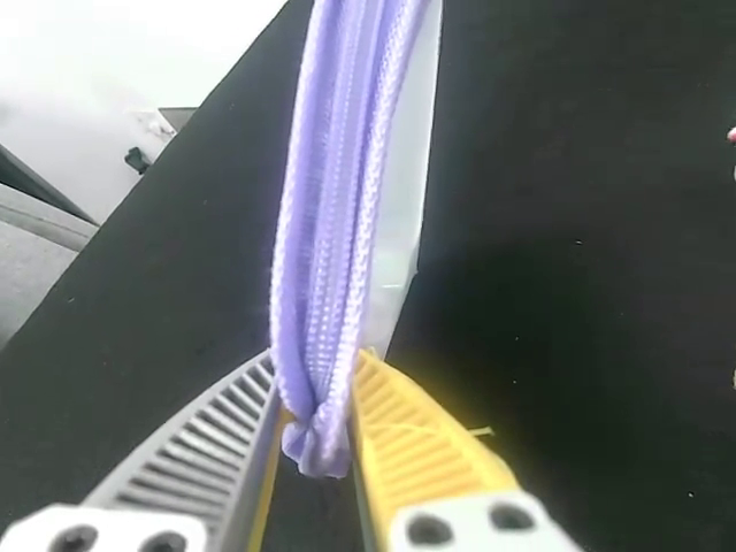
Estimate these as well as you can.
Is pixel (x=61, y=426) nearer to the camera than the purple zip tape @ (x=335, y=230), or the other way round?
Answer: The purple zip tape @ (x=335, y=230)
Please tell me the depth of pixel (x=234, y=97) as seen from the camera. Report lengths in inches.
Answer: Roughly 19.3 inches
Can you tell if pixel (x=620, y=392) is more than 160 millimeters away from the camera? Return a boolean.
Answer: True
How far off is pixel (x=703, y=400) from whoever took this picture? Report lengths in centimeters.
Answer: Roughly 20.9 centimeters
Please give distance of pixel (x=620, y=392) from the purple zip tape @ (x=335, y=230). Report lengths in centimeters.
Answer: Roughly 17.4 centimeters
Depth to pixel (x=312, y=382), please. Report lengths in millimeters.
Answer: Roughly 112 millimeters
